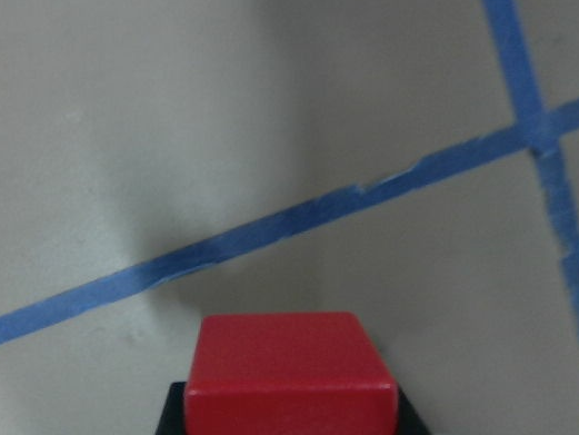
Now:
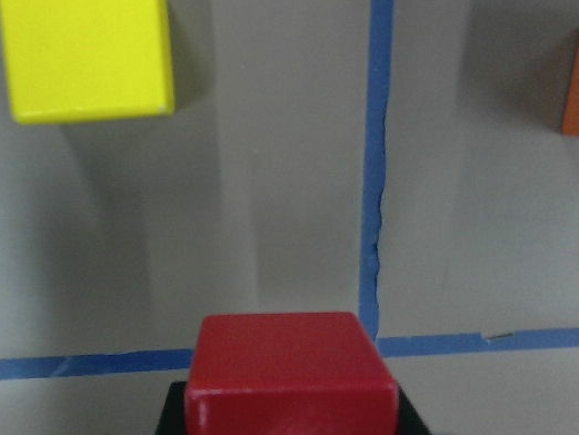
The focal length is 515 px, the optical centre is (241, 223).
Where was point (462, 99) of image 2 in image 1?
out of view
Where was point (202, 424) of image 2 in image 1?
moved
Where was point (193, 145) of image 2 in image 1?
out of view
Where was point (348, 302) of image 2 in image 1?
out of view
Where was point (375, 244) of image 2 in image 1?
out of view
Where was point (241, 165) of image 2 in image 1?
out of view
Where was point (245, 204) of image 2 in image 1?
out of view
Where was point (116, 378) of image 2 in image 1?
out of view
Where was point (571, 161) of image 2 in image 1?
out of view
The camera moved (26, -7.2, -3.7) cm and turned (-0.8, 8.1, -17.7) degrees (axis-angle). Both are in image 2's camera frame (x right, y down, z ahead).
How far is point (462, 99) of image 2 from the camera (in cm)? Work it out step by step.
In image 1: out of view, so can't triangulate
Estimated depth ≈ 22.1 cm
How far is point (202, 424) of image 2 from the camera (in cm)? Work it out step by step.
In image 1: it moved, so can't triangulate
Estimated depth ≈ 12.1 cm
